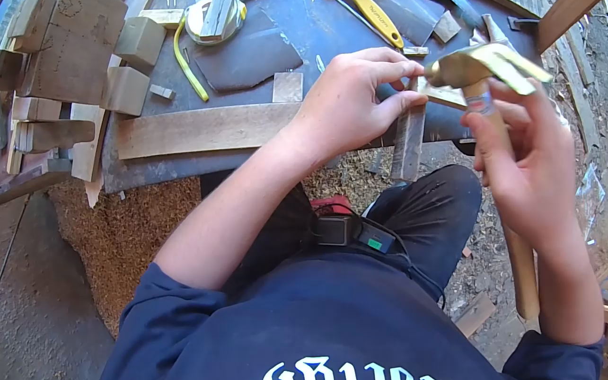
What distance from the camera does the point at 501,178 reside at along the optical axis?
0.566 ft

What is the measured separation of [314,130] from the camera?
250 mm

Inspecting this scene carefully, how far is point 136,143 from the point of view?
0.31 m

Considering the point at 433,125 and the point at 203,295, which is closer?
the point at 203,295

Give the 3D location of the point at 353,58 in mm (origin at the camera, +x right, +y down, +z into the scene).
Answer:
(41, -115, 235)

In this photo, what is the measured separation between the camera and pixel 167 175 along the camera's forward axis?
1.058 ft

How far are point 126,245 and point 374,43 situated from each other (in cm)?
108.8

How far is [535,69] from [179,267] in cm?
35.7

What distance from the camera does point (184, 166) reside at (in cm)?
31.9

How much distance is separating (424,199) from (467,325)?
0.97 meters

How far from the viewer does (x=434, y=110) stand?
316mm

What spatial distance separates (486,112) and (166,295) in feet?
1.09

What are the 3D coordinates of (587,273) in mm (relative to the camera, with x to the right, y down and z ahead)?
(257, 77, 162)

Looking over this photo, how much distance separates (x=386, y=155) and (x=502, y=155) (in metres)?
0.89

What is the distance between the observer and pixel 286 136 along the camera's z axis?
263 mm

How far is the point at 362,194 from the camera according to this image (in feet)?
3.51

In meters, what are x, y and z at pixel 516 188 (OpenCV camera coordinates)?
(0.149, -0.002, 0.165)

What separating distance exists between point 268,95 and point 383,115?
13.0 centimetres

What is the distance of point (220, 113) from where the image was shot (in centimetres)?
30.5
